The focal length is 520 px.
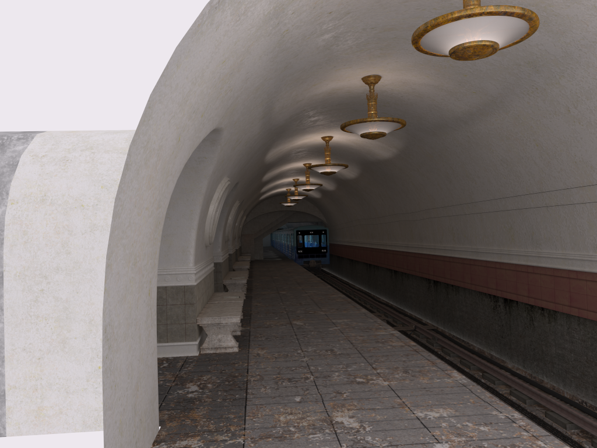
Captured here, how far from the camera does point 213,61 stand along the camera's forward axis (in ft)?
12.5

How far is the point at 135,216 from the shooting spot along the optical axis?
3.44 meters

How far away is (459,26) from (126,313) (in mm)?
3248

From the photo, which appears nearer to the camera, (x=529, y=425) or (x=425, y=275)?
(x=529, y=425)

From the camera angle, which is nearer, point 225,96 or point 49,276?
point 49,276

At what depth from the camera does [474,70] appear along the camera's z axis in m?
7.01

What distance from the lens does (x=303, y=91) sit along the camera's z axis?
7.72m

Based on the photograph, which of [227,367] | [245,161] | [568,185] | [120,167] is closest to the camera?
[120,167]

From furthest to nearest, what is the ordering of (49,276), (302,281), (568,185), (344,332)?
1. (302,281)
2. (344,332)
3. (568,185)
4. (49,276)

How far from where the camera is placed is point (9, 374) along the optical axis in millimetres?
4393

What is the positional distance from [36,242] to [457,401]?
411 centimetres

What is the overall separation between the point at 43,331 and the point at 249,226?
28232mm

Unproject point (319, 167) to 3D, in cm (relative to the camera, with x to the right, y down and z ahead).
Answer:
(51, -137, 1247)

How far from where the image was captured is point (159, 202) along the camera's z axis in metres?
4.15

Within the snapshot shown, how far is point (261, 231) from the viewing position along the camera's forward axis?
3341 centimetres

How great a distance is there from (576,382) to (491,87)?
15.2 ft

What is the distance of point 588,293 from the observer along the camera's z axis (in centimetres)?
740

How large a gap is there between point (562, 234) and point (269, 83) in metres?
5.11

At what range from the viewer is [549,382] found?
28.3 feet

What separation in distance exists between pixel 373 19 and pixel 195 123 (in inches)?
98.5

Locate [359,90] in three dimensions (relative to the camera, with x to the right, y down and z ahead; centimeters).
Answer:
(102, -224, 867)

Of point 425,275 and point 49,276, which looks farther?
point 425,275

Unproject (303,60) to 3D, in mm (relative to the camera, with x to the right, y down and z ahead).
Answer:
(59, -1932, 6107)
